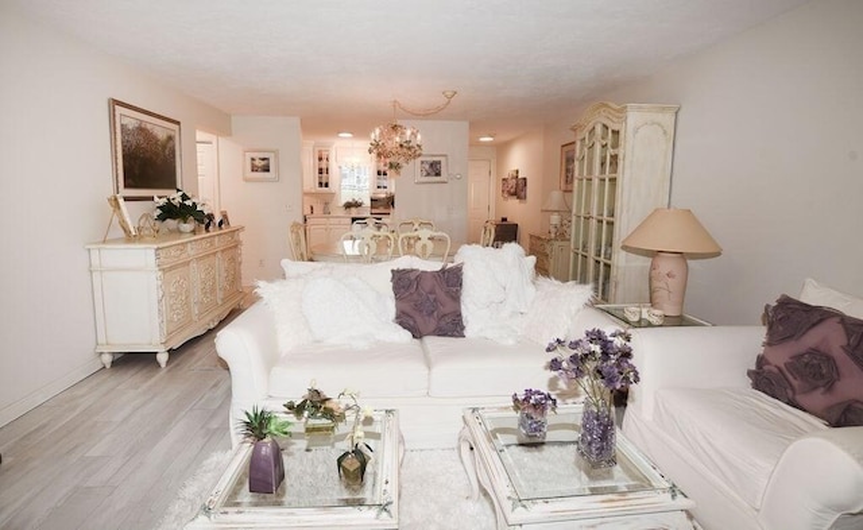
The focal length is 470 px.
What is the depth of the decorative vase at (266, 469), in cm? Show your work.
Edges: (266, 437), (266, 494)
Physical span ≈ 17.9 cm
Span in the image = 494 - 437 = 57 px
Distance = focal length · physical span / span in the image = 470 · 17.9 / 57 = 147.6 cm
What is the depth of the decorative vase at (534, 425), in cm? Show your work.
Edges: (531, 410), (531, 443)
Physical span ≈ 12.6 cm
Span in the image = 443 - 410 = 33 px
Distance = focal length · physical span / span in the image = 470 · 12.6 / 33 = 179.5 cm
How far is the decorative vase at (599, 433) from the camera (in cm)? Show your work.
Edges: (596, 400), (596, 468)
Physical span ≈ 23.8 cm
Span in the image = 468 - 400 = 68 px
Distance = focal length · physical span / span in the image = 470 · 23.8 / 68 = 164.5 cm
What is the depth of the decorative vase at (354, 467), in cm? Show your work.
Edges: (355, 446), (355, 487)
Physical span ≈ 13.3 cm
Span in the image = 487 - 446 = 41 px
Distance = focal length · physical span / span in the image = 470 · 13.3 / 41 = 152.5 cm
